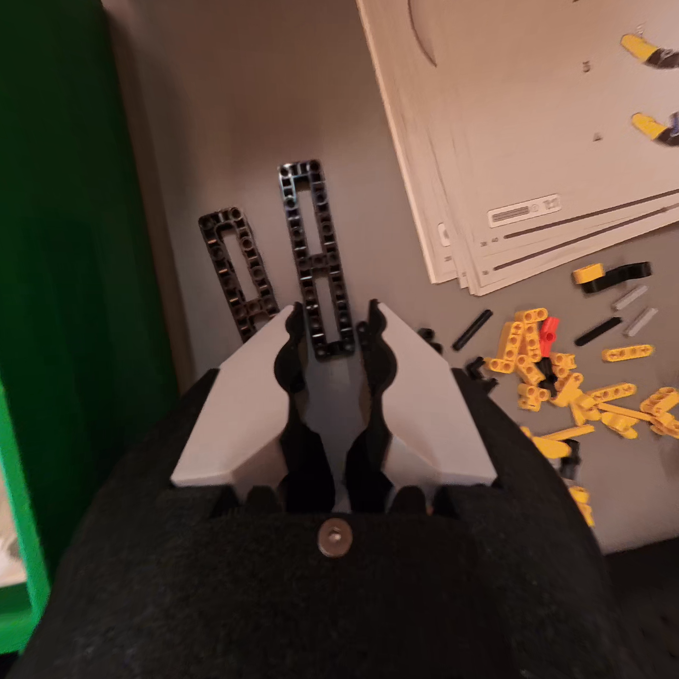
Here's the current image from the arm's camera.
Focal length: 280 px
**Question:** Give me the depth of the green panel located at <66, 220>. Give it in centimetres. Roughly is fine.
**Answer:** 9 cm

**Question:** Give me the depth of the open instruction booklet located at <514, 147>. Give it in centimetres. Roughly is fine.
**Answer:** 17 cm

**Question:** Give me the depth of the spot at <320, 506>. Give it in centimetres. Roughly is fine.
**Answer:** 17 cm

